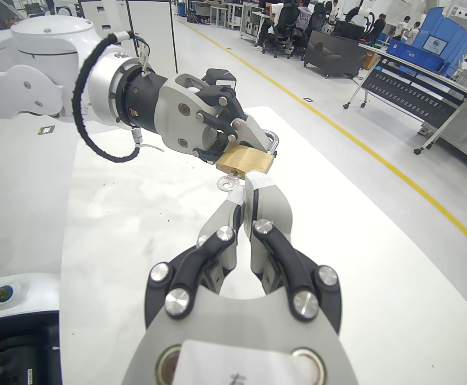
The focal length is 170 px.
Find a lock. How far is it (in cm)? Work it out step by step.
Location: (245, 159)
Edge pixels: (222, 155), (268, 170)
Apparent size = sqrt((268 - 222)**2 + (170 - 155)**2) = 48 px
Real size ~ 4.8 cm
Depth = focal length * real size / apparent size = 170 * 4.8 / 48 = 17.0 cm
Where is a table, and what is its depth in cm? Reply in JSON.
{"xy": [328, 255], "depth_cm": 30.0}
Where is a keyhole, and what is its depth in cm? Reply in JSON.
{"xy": [236, 172], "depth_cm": 16.3}
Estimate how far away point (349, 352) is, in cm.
21.1
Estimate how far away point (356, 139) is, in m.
2.022
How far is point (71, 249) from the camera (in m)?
0.267
